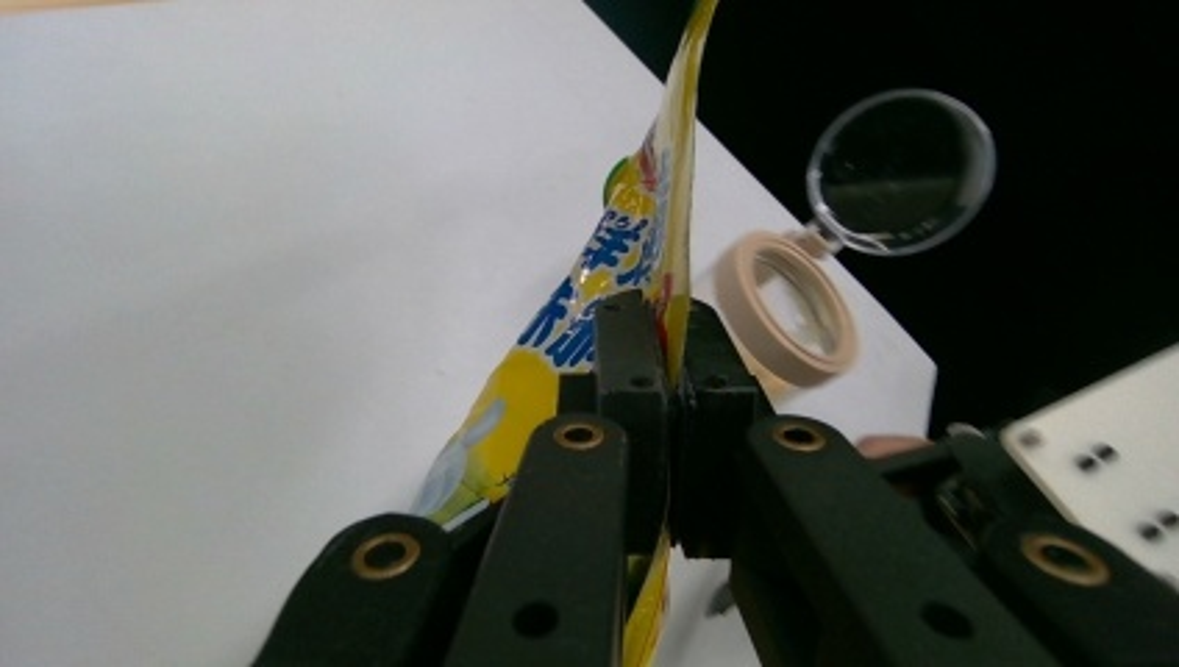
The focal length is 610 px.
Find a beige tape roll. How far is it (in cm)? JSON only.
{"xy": [763, 254], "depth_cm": 30.2}
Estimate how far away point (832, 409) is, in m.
0.423
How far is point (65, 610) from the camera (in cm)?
16.5
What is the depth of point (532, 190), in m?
0.365
